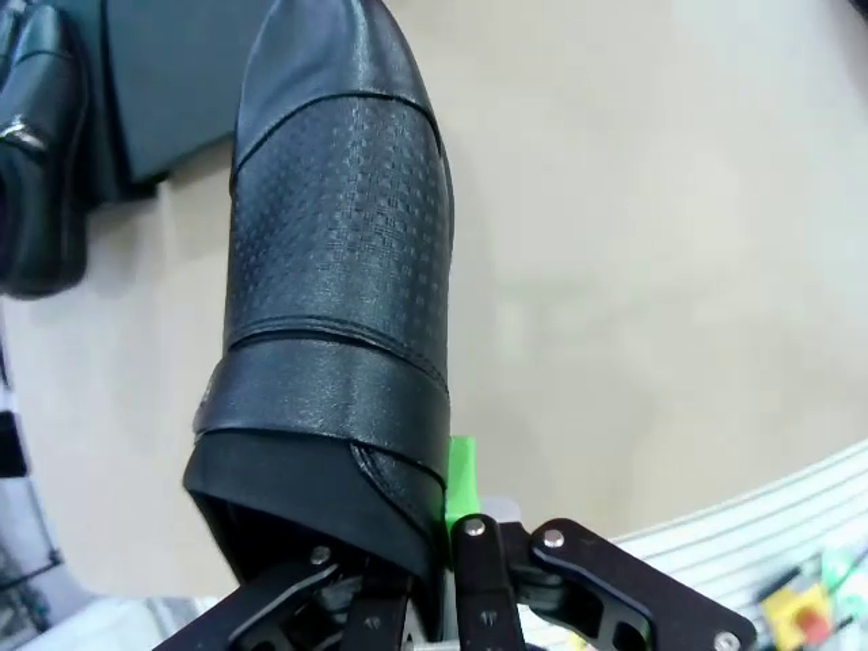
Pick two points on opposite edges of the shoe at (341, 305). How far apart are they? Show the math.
Real size: about 5.8 cm
Edges: (226, 303), (447, 307)
Size in pixels = sqrt((447 - 226)^2 + (307 - 303)^2) = 221 px
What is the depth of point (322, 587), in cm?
9.6
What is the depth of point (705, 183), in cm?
33.6
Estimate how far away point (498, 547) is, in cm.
9.9
